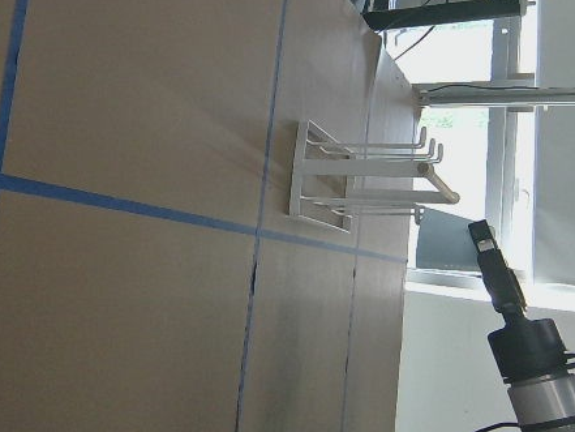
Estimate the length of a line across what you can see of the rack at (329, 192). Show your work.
Physical size ≈ 19.3 cm
Edge pixels: (292, 174), (445, 183)
Size in pixels = √((445 − 292)² + (183 − 174)²) = 153 px
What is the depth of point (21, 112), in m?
0.41
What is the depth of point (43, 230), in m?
0.43
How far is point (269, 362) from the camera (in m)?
0.76
